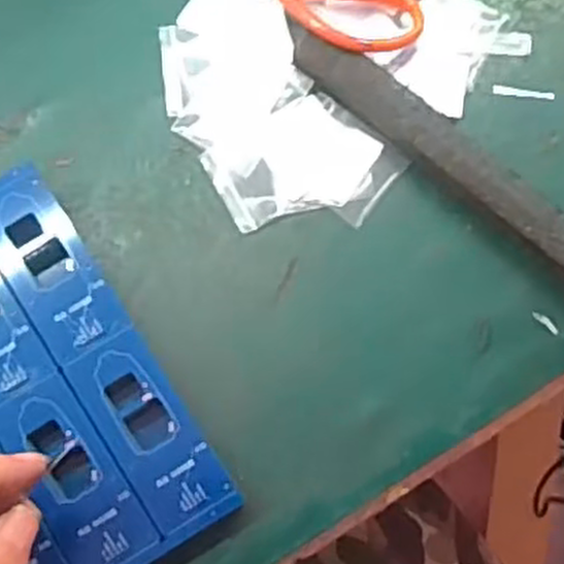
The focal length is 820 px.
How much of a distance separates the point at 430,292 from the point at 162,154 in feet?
0.494

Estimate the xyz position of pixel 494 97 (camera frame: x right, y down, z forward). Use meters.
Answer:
(0.107, -0.092, 0.438)

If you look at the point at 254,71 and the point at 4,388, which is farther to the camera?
the point at 254,71

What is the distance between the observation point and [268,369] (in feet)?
1.306

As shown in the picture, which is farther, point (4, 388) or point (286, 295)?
point (286, 295)

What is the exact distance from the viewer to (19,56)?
1.416 feet

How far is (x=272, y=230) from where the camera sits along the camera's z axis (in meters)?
0.411

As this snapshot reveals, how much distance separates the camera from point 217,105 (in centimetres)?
42.4

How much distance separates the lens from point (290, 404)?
39.5 cm

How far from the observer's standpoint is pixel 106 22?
439mm

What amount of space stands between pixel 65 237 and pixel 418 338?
177 millimetres

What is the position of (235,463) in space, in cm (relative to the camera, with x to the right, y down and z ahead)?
(-2.2, 8.7, 38.5)

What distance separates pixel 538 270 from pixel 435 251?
51mm

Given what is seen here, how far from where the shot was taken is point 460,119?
43.0 cm

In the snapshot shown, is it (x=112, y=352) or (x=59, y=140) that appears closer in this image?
(x=112, y=352)

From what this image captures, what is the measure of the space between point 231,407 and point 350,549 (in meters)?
0.173

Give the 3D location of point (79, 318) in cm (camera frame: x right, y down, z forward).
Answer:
(-9.4, 1.7, 37.6)

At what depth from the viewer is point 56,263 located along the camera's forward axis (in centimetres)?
38.5

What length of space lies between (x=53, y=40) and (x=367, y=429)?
25.7 cm

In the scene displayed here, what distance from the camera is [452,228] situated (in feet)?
1.367

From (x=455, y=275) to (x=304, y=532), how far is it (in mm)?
145
